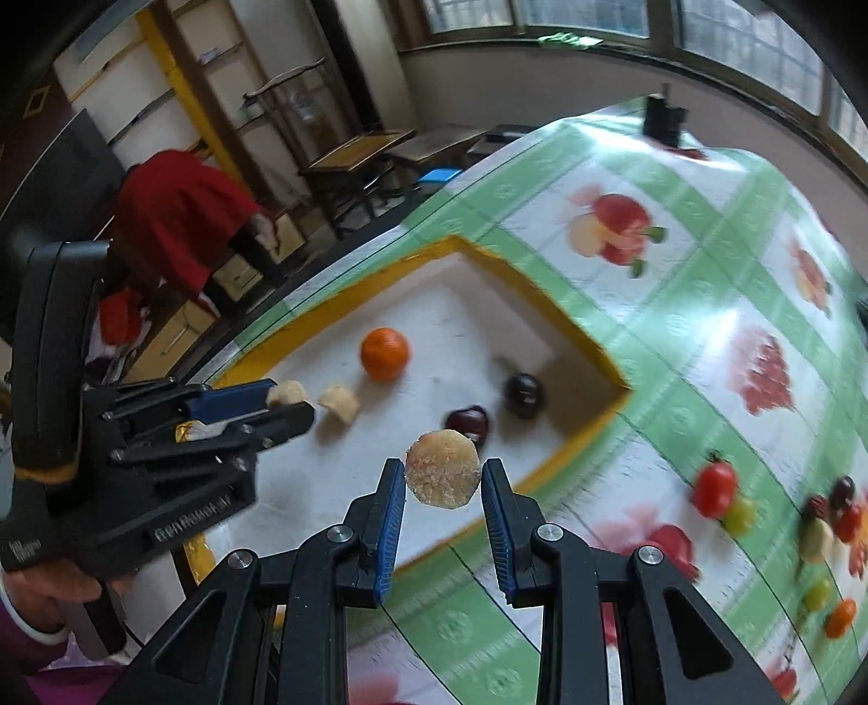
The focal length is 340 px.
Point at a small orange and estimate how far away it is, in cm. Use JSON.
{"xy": [384, 351], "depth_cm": 21.7}
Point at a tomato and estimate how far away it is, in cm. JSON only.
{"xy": [715, 486], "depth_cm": 13.5}
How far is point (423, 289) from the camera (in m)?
0.269
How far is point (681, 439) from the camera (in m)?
0.175
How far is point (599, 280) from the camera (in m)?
0.240
